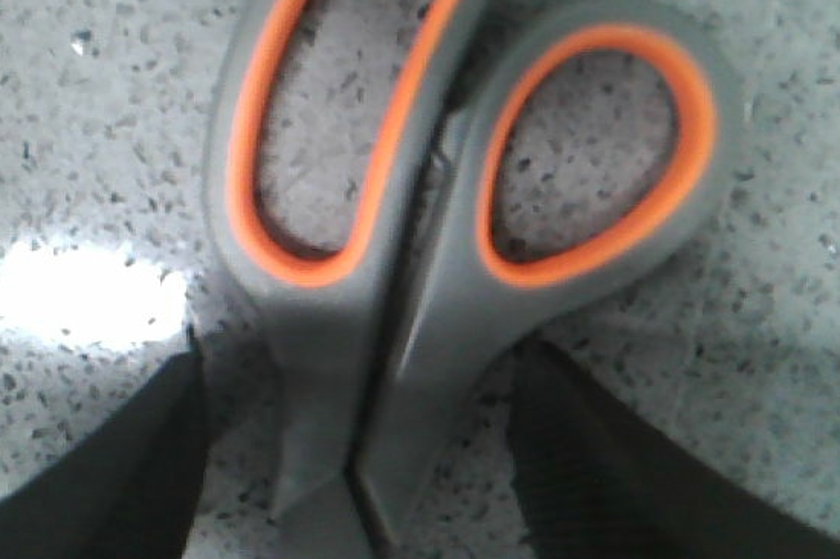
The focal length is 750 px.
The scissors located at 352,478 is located 14 mm from the end effector's fingertips.
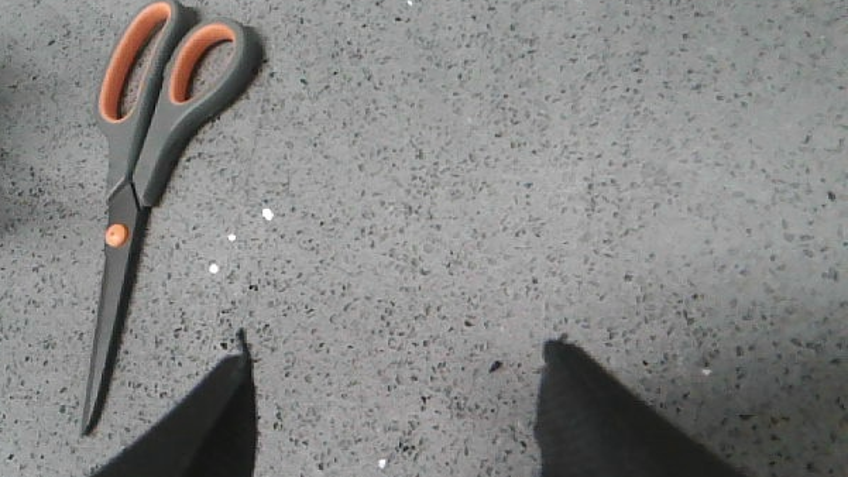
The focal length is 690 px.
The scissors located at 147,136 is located 234 mm from the end effector's fingertips.
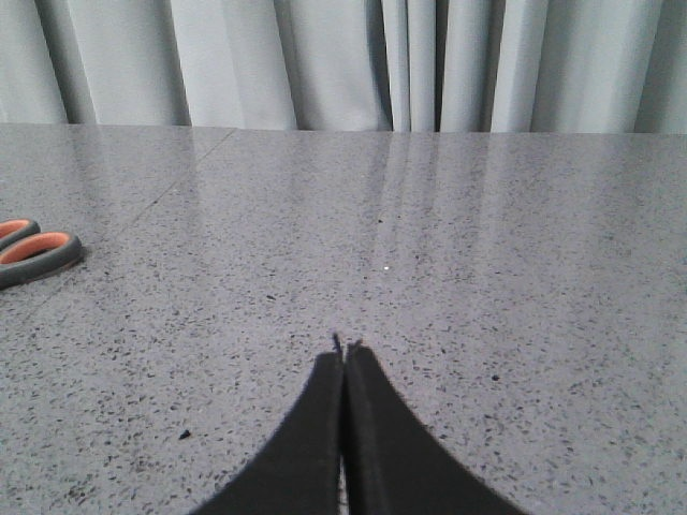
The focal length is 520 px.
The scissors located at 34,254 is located 299 mm from the end effector's fingertips.
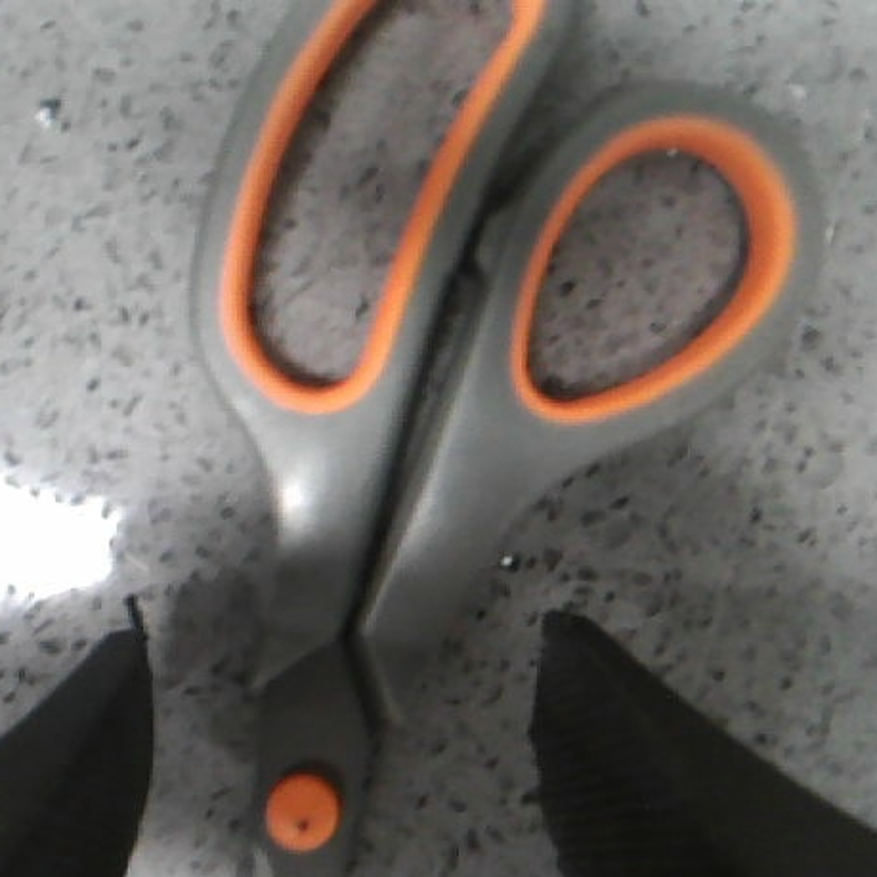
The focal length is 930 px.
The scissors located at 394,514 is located 24 mm from the end effector's fingertips.
